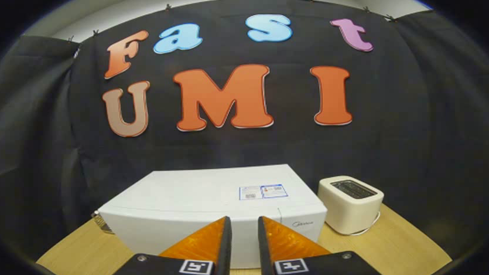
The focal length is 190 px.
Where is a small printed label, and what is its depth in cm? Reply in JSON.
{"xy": [266, 190], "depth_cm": 38.2}
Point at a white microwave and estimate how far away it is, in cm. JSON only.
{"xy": [210, 204], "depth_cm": 33.9}
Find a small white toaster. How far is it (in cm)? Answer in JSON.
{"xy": [351, 204], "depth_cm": 42.3}
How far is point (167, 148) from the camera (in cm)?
80.4
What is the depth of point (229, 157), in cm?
78.8
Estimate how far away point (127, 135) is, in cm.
80.9
